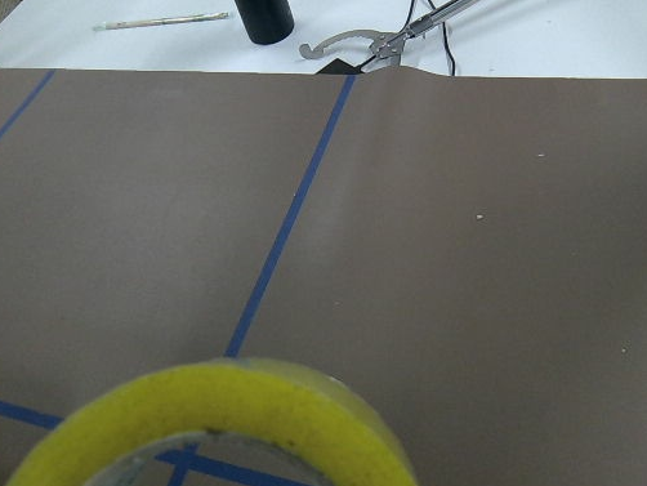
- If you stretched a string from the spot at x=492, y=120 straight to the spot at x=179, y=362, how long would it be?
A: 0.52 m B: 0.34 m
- B
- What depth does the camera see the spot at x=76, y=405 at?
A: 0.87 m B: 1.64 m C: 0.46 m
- C
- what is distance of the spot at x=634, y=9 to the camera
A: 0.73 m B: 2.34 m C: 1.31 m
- A
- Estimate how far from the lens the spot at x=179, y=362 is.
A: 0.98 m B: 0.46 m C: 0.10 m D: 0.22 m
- B
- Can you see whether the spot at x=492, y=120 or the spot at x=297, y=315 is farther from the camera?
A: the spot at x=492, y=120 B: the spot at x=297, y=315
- A
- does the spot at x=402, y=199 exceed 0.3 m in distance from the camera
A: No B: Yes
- B
